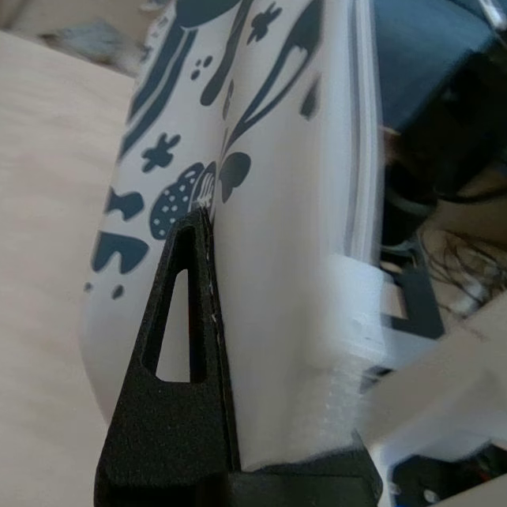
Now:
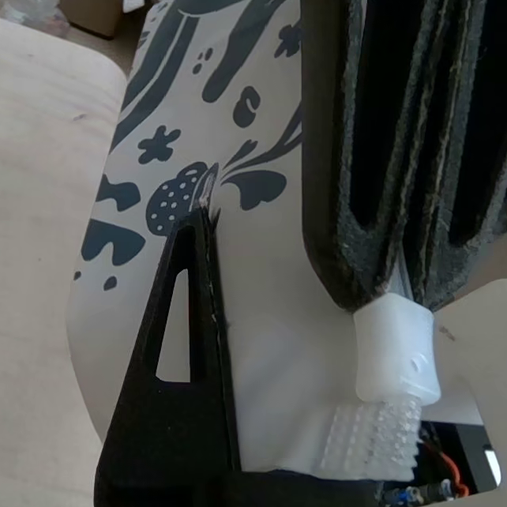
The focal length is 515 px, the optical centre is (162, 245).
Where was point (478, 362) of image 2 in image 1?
[502, 356]
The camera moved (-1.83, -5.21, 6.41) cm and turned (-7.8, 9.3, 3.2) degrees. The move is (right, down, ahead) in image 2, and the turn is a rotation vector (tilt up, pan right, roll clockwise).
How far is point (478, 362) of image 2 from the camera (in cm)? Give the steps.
Same point in image 1: (502, 356)
Lens distortion: too large to triangulate
Depth by eye ≈ 28.2 cm
